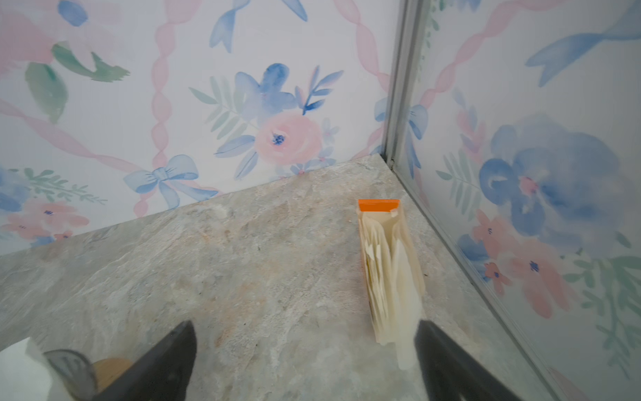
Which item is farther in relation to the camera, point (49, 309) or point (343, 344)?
point (49, 309)

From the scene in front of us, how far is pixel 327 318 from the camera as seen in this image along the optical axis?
1.127ft

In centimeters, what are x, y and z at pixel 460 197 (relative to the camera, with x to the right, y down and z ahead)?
(23.6, -0.5, 41.5)

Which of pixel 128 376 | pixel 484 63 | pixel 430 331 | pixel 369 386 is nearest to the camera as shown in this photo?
pixel 128 376

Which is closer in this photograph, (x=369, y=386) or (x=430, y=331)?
(x=430, y=331)

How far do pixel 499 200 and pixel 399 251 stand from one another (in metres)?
0.182

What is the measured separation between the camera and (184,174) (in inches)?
19.00

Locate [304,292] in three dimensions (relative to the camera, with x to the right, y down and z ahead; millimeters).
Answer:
(-28, 137, 370)

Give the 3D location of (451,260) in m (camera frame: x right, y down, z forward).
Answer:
(0.208, 0.090, 0.387)

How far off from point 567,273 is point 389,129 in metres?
0.362

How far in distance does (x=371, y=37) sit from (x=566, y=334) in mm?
479

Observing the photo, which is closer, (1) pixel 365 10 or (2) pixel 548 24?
(2) pixel 548 24

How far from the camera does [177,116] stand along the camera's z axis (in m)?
0.405

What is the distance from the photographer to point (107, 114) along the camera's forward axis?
1.218 feet

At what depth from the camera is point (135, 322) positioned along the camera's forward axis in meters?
0.356

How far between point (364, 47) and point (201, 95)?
300mm

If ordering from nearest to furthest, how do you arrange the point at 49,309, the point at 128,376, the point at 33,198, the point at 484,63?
the point at 128,376, the point at 484,63, the point at 49,309, the point at 33,198

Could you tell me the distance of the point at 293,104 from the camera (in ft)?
1.492

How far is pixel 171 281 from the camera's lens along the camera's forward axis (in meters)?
0.396

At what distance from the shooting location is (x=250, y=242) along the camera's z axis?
436mm

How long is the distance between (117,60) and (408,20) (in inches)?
17.99

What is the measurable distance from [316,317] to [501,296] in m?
0.292

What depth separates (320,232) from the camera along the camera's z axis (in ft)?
1.440
